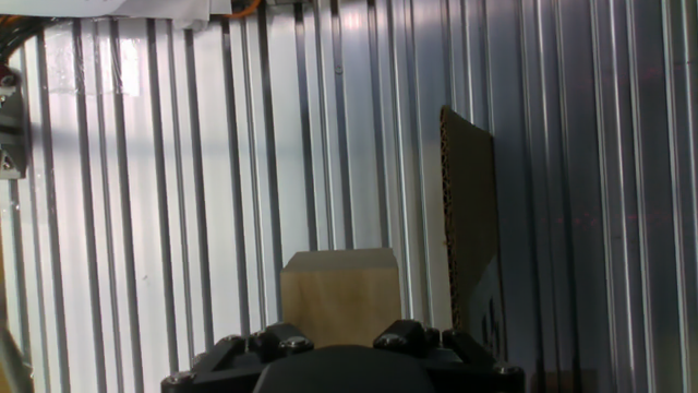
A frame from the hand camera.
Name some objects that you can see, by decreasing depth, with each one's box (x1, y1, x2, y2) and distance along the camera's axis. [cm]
- white paper: [468, 257, 505, 359], 40.8 cm
- brown cardboard piece: [441, 107, 504, 356], 35.5 cm

